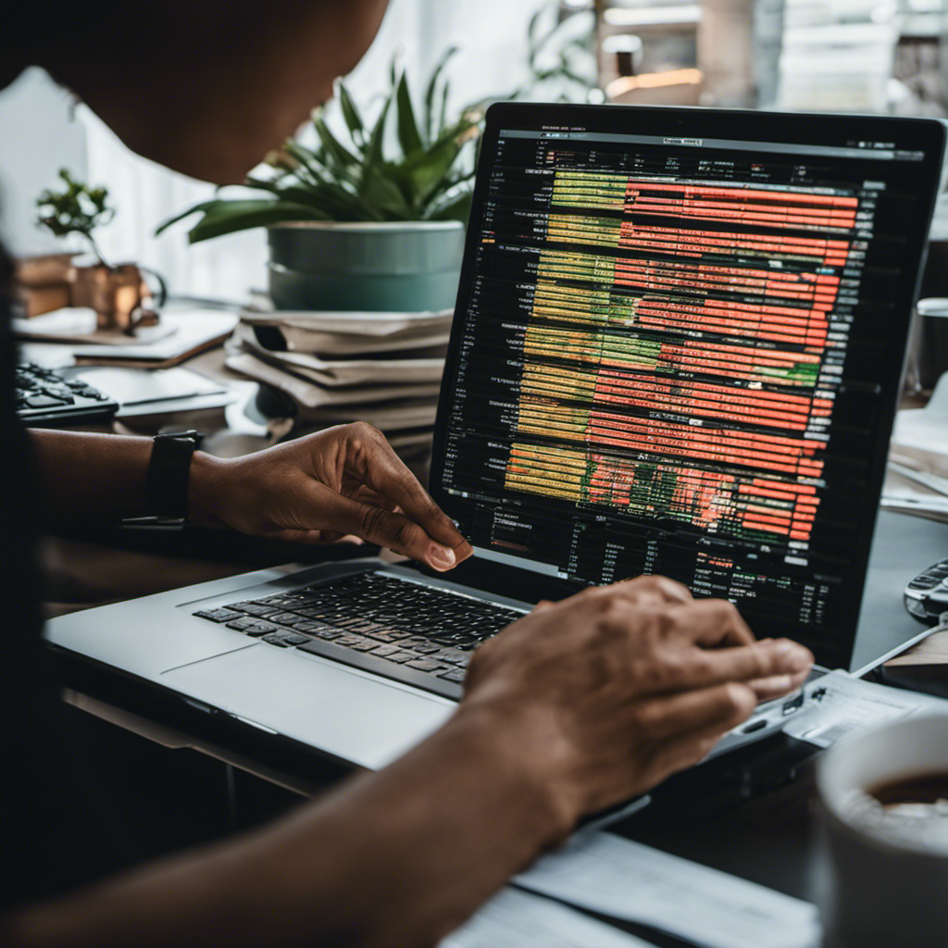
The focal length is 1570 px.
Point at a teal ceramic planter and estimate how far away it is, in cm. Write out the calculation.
Location: (365, 265)
Opposite edges: (270, 267), (460, 265)
Apparent size = √((460 - 270)² + (267 - 265)²) = 190 px
Real size ≈ 16.0 cm
Depth = focal length × real size / apparent size = 1570 × 16.0 / 190 = 132.2 cm
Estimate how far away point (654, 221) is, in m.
0.929
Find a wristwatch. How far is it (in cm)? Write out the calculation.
Location: (168, 481)
Opposite edges: (154, 529), (182, 431)
Apparent size = √((182 - 154)² + (529 - 431)²) = 102 px
Real size ≈ 7.0 cm
Depth = focal length × real size / apparent size = 1570 × 7.0 / 102 = 107.7 cm
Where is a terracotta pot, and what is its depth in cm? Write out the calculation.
Location: (110, 293)
Opposite edges: (72, 278), (141, 305)
Apparent size = √((141 - 72)² + (305 - 278)²) = 74 px
Real size ≈ 8.1 cm
Depth = focal length × real size / apparent size = 1570 × 8.1 / 74 = 171.9 cm
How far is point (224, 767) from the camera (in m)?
0.854
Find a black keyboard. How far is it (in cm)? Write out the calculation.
Location: (377, 626)
Opposite edges: (197, 611), (518, 617)
Apparent size = √((518 - 197)² + (617 - 611)²) = 321 px
Real size ≈ 19.2 cm
Depth = focal length × real size / apparent size = 1570 × 19.2 / 321 = 93.9 cm
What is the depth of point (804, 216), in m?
0.882
